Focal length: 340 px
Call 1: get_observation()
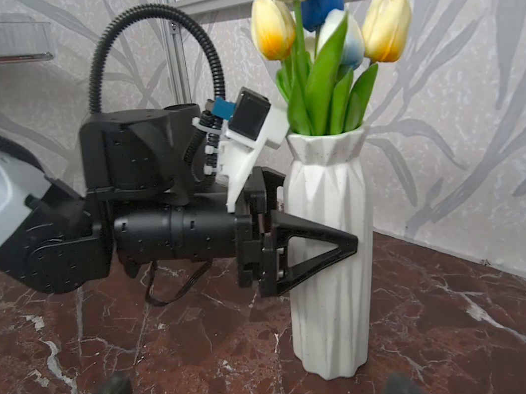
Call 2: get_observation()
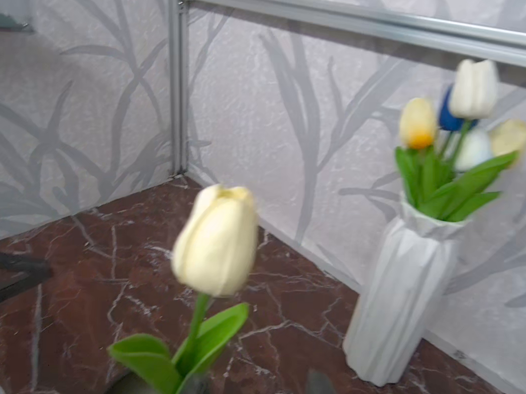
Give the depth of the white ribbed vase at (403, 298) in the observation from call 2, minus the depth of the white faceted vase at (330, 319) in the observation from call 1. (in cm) 5.5cm
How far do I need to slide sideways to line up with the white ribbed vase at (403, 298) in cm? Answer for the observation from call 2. right: 16.9cm
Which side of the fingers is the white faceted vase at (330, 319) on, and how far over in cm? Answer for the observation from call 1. right: 7.5cm
